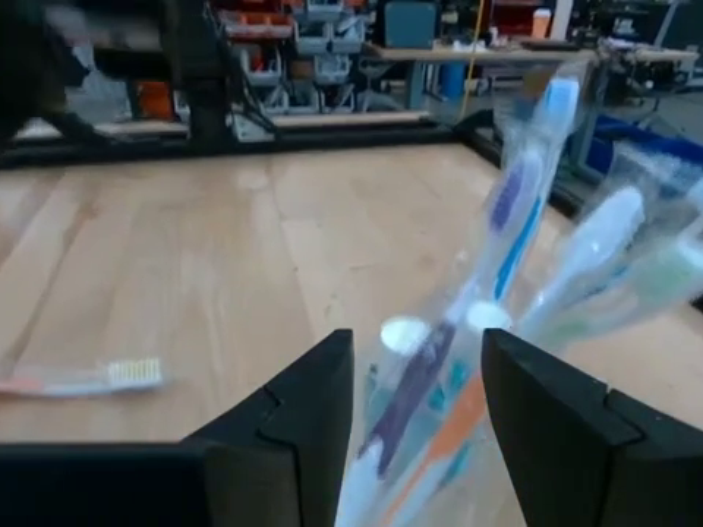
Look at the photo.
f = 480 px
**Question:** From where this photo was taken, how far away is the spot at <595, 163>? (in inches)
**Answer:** Estimated at 116.0 inches.

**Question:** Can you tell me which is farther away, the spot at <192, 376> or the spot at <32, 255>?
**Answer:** The spot at <32, 255> is further away.

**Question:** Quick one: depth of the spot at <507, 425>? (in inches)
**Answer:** Roughly 3.5 inches from the viewpoint.

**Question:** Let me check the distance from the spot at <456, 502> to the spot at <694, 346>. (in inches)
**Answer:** About 9.0 inches apart.

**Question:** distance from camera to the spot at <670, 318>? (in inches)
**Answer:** Somewhere near 14.0 inches.

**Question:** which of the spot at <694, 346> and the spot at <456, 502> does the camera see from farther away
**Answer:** That would be the spot at <694, 346>.

